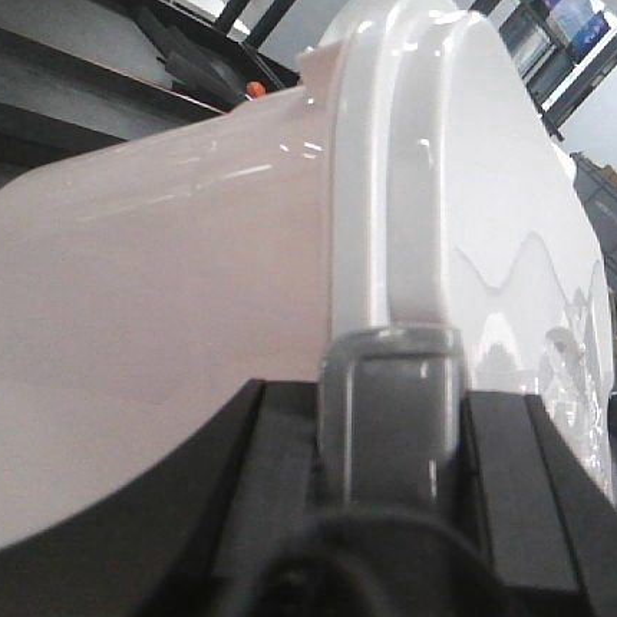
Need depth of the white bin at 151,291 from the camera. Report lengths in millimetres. 152mm
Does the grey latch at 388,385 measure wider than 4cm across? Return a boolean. false
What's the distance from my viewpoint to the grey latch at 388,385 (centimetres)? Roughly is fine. 10cm
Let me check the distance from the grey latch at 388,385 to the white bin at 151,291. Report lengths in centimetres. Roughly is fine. 8cm
